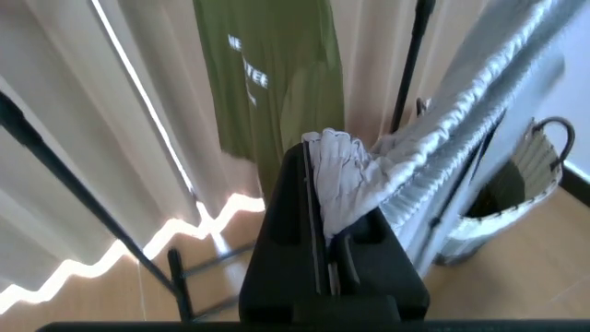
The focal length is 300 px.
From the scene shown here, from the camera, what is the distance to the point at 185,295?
99.3cm

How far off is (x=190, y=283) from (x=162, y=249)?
171mm

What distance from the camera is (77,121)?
26.84 inches

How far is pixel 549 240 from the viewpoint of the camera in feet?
3.59

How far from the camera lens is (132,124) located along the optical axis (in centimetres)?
74.0

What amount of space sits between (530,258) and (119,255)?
145.6cm

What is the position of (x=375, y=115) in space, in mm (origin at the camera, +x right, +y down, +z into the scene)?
(313, -183, 1121)

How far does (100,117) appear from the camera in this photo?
0.70m

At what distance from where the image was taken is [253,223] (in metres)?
1.16

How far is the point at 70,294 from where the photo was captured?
1.02 m

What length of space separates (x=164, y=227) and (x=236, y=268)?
0.957ft

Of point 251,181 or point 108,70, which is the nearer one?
point 108,70

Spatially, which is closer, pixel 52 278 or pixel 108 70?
pixel 108 70

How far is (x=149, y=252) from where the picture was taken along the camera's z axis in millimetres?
1083

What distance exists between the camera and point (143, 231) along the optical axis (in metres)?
1.03

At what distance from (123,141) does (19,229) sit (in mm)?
395

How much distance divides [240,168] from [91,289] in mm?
654

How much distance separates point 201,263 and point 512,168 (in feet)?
3.45

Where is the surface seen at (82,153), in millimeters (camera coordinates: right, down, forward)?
(-513, -28, 740)

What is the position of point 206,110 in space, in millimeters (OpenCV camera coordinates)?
(-229, -149, 822)
